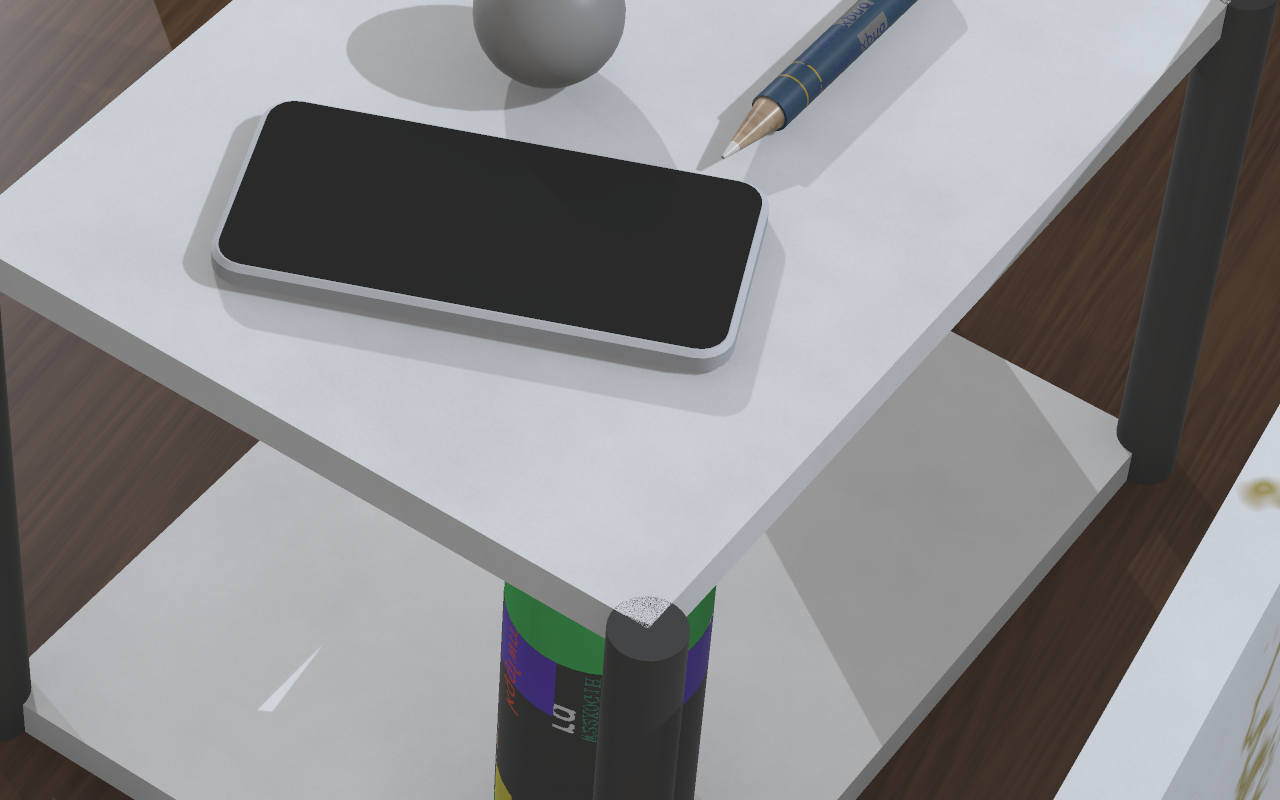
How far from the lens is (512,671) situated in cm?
117.1

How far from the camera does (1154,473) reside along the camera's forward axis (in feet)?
4.47

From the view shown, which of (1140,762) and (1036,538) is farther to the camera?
(1036,538)

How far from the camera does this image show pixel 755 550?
1320 millimetres

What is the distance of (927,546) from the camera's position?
4.348 feet

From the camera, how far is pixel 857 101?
117.8 centimetres

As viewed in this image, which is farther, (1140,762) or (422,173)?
(422,173)

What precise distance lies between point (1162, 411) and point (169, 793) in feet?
1.12

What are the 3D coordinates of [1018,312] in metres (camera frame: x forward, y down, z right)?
(1.417, -0.030, 0.129)

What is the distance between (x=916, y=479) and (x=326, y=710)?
212 millimetres

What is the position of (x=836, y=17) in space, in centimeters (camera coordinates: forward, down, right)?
(120.2, -11.0, 5.7)

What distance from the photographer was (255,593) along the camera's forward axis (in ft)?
4.25

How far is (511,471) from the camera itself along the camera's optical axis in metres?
1.07

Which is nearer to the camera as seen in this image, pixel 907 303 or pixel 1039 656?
pixel 907 303

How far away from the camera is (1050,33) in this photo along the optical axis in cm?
120.2

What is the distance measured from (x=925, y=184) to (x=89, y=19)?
440mm

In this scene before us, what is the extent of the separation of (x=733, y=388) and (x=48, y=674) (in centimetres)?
28.0

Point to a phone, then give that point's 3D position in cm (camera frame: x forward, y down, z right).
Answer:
[493, 235], at (112.2, -4.4, -3.9)
